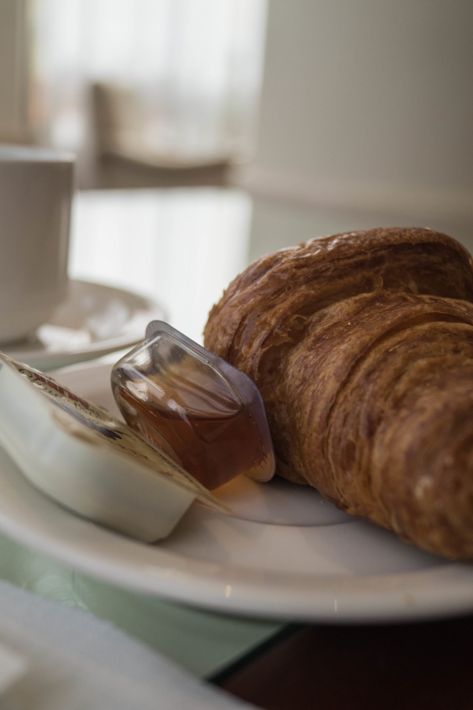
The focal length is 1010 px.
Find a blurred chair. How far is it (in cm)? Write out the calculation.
Position in the image: (141, 150)
Opposite edges: (93, 114), (225, 184)
Span in pixels = √((225 − 93)² + (184 − 114)²) = 149 px
Actual span ≈ 48.0 cm
Distance = focal length × actual span / span in pixels = 1010 × 48.0 / 149 = 325.4 cm
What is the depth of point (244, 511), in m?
0.99
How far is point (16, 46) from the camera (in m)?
2.72
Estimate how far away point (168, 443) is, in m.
1.00
